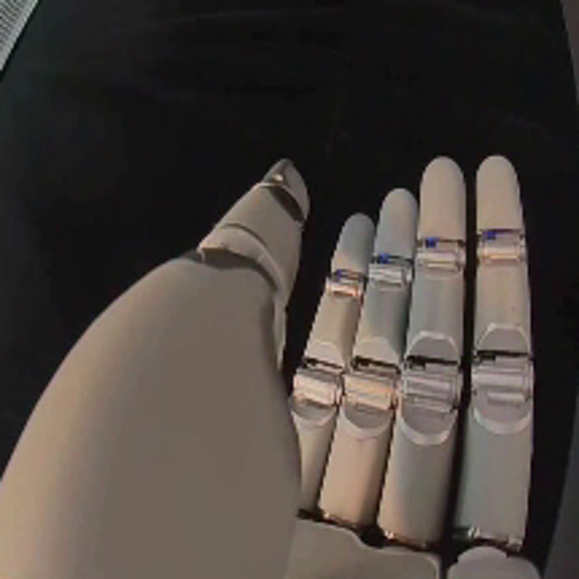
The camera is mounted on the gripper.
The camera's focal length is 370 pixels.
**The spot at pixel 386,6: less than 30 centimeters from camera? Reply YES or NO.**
NO

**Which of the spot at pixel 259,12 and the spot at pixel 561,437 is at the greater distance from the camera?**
the spot at pixel 259,12

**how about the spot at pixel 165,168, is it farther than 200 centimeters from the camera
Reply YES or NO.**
NO

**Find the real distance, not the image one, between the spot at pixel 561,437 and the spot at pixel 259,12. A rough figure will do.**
87 centimeters

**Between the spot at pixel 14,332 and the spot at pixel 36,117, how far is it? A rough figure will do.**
50 centimeters

